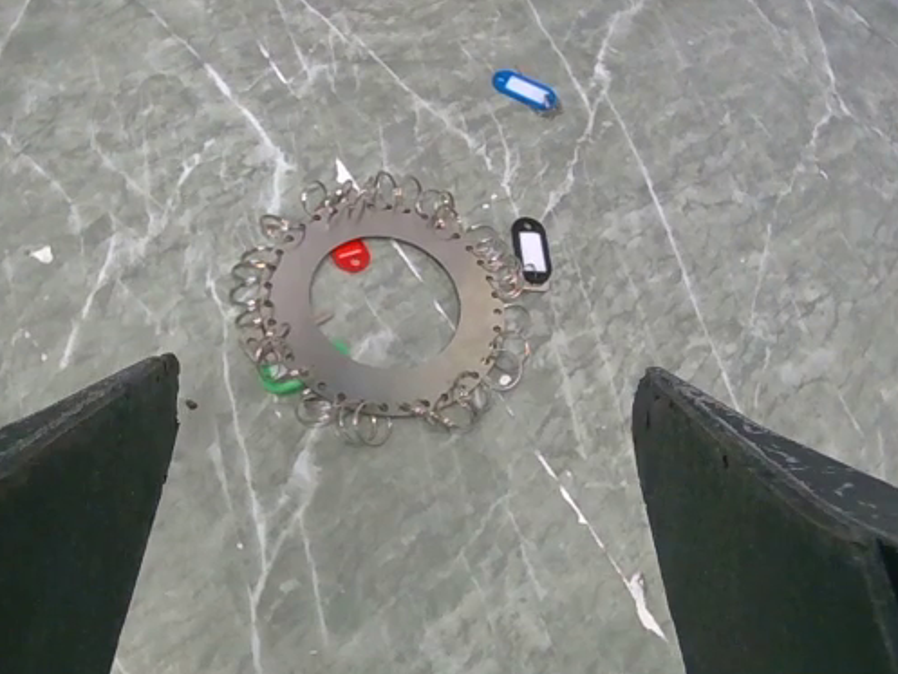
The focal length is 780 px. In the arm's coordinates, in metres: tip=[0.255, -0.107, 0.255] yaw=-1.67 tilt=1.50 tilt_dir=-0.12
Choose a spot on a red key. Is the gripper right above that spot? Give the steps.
Red key: pixel (349, 255)
Spot straight below the gripper: (308, 632)
Gap right in the picture ~ 0.004 m
Gap up in the picture ~ 0.204 m
Picture right, in the arm's axes = (cos(yaw), sin(yaw)) = (cos(-1.67), sin(-1.67)) = (-0.099, -0.995)
Picture up, in the arm's axes = (-sin(yaw), cos(yaw)) = (0.995, -0.099)
Move = gap right * picture right + gap up * picture up = 0.004 * (-0.099, -0.995) + 0.204 * (0.995, -0.099) = (0.203, -0.024) m
Target = tip + move = (0.255, -0.107) + (0.203, -0.024) = (0.458, -0.131) m
Distance to move = sqrt(0.203**2 + (-0.024)**2) = 0.204 m
Lined up (within 0.02 m)? 0.204 >= 0.02, so no
